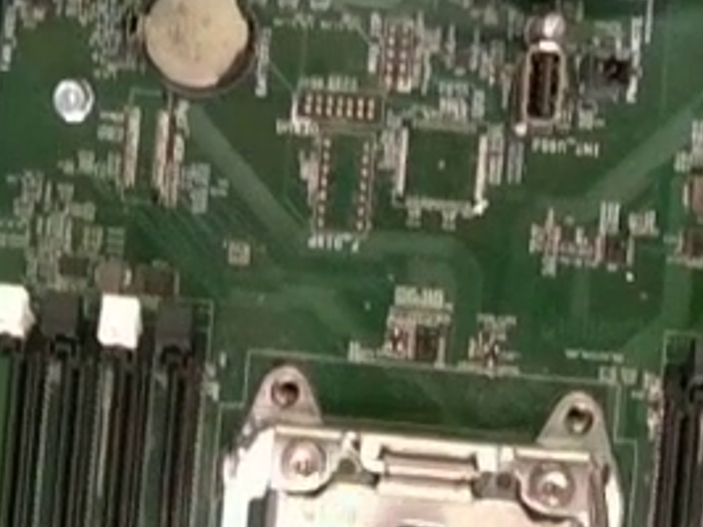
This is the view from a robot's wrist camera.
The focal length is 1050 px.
Q1. Depth reading at the round coin battery at column 190, row 35?
A1. about 195 mm

Q2. Can you tell how far pixel column 293, row 401 is from the camera?
A2. about 202 mm

Q3. What's the camera depth reading for pixel column 562, row 64?
A3. about 186 mm

Q4. What's the camera's distance to pixel column 290, row 114?
A4. about 201 mm

Q5. How far is pixel column 188, row 438 from me, looking through this camera?
A5. about 200 mm

Q6. How far does pixel column 314, row 457 lie from the point of view of this shot?
A6. about 195 mm

Q7. If I'm looking through this camera, how far away is pixel column 319, row 422?
A7. about 200 mm

